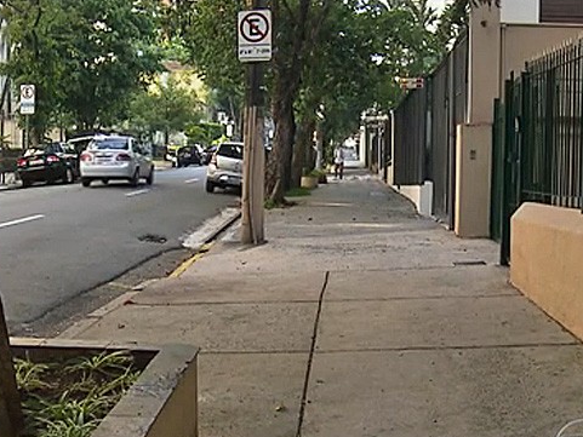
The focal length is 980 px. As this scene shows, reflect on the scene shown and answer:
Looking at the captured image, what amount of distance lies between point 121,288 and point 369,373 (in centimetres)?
547

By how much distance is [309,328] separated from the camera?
796 cm

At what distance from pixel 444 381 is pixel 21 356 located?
261 cm

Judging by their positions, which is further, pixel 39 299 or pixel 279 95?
pixel 279 95

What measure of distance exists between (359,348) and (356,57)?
21.5 meters

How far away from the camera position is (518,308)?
8496 millimetres

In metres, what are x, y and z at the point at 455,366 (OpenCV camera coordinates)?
(1.09, 0.98, 6.49)

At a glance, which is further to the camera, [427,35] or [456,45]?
[427,35]

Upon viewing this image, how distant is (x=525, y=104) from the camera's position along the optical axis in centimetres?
1053

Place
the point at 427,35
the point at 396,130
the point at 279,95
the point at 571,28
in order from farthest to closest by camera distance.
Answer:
the point at 427,35, the point at 396,130, the point at 279,95, the point at 571,28

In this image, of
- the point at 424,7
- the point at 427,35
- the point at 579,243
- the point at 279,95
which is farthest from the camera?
the point at 424,7

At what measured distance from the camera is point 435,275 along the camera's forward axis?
10.7 metres

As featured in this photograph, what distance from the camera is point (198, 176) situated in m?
42.8

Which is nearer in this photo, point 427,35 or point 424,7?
point 427,35

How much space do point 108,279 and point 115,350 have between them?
23.2ft

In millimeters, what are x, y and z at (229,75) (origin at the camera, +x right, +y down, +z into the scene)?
(-1778, -4115, 28208)

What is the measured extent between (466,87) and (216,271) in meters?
5.78

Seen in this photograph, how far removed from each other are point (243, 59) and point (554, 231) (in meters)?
7.04

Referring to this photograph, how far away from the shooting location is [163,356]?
184 inches

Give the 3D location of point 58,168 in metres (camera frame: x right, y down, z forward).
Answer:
(-7.96, -1.70, 33.57)

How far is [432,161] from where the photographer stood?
20749mm

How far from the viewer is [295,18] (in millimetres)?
24510

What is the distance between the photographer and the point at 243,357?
6.97 meters
